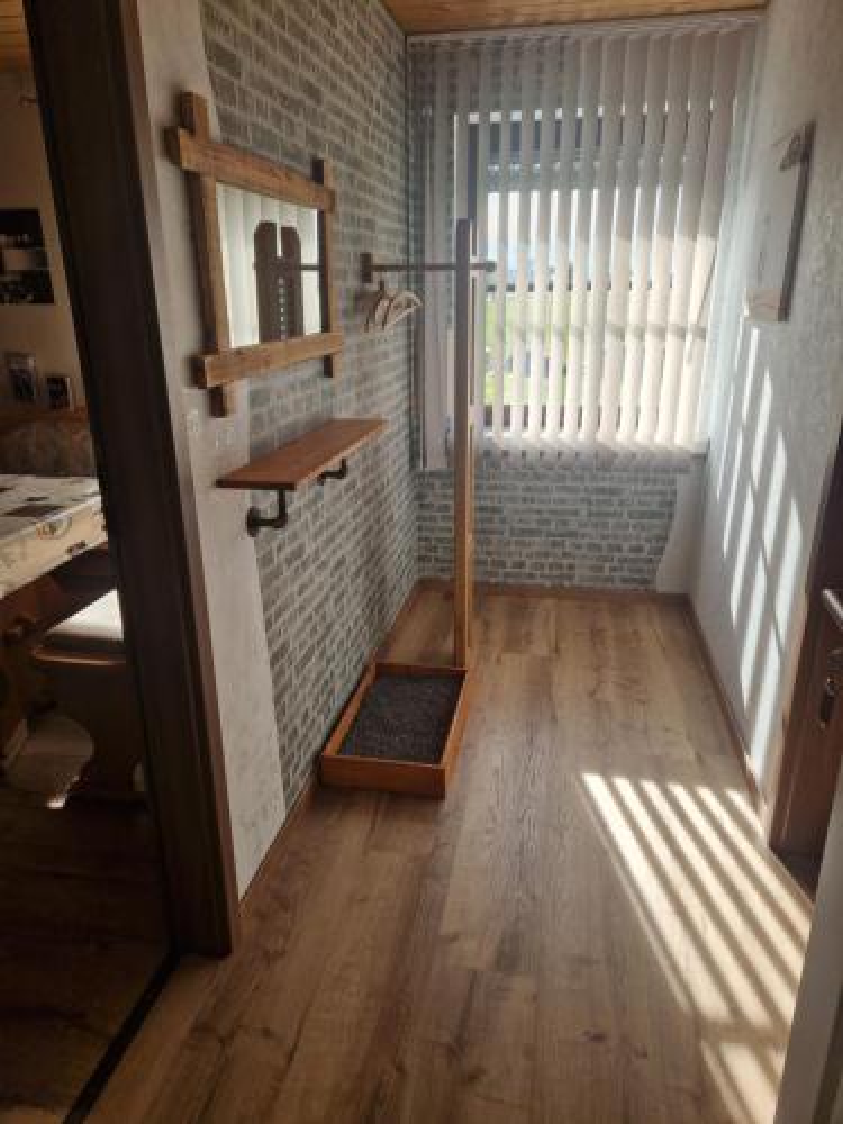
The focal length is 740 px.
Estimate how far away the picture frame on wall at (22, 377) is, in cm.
418.4
